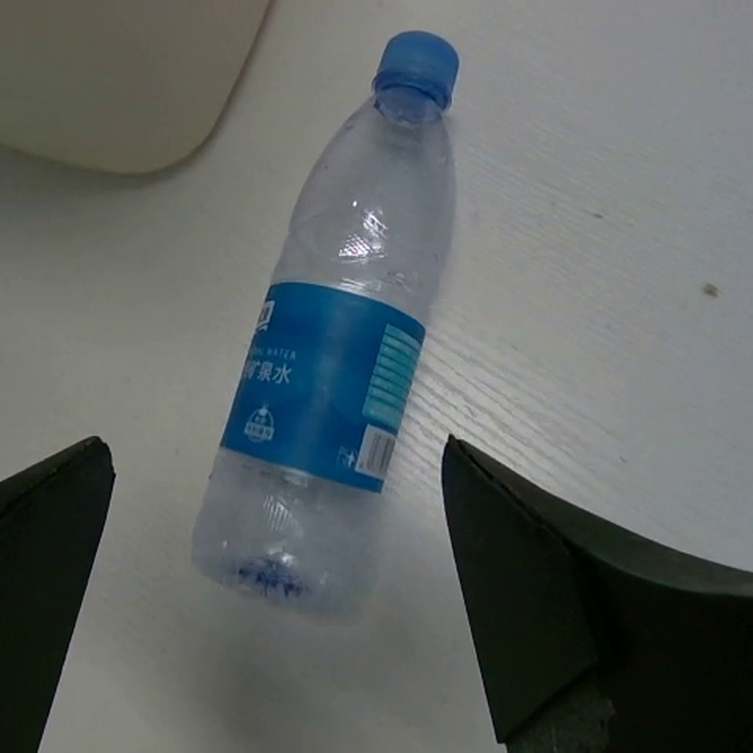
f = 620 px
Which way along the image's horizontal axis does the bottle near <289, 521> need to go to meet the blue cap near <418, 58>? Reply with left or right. Right.
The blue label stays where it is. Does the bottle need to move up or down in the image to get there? Up.
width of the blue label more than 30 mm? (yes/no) Yes.
